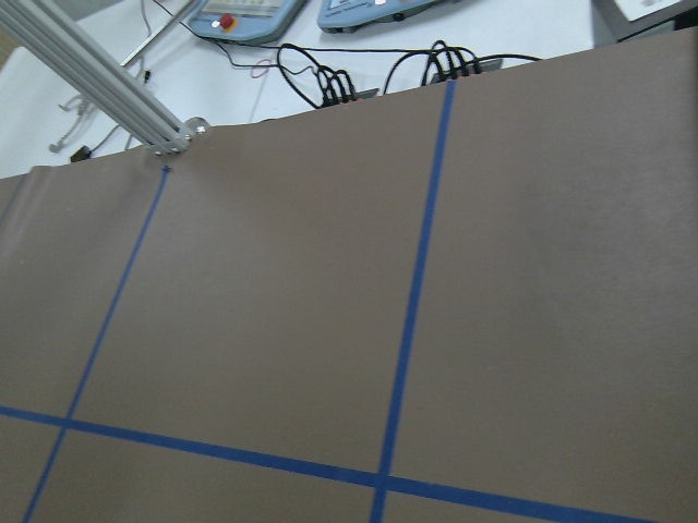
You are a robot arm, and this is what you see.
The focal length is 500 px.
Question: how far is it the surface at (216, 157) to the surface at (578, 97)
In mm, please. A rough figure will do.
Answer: 430 millimetres

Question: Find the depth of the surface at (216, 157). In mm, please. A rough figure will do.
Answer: 655 millimetres

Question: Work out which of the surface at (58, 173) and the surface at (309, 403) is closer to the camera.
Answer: the surface at (309, 403)

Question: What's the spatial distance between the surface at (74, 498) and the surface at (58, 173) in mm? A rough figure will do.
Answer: 534 millimetres

